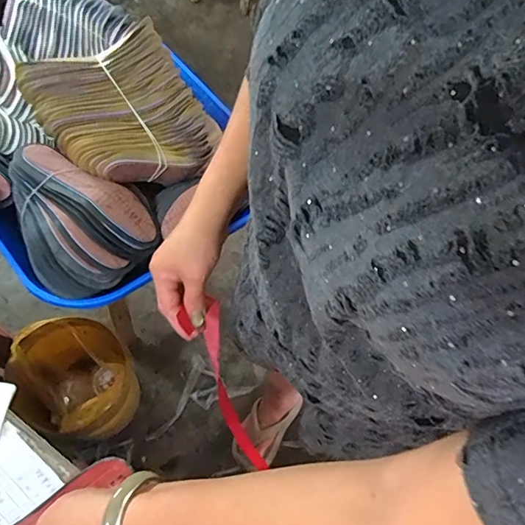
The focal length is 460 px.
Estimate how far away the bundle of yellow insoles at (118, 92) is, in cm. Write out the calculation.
Opposite edges: (16, 69), (220, 132)
Actual span ≈ 36.0 cm
Span in pixels = sqrt((220 - 16)^2 + (132 - 69)^2) = 214 px
Depth = focal length * actual span / span in pixels = 460 * 36.0 / 214 = 77.4 cm
